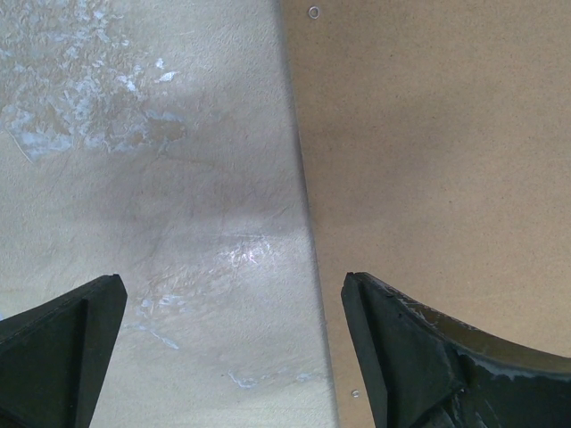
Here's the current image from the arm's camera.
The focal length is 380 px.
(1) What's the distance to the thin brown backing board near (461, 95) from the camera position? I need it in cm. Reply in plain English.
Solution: Looks like 16.2 centimeters.
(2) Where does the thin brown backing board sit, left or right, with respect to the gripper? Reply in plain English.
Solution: right
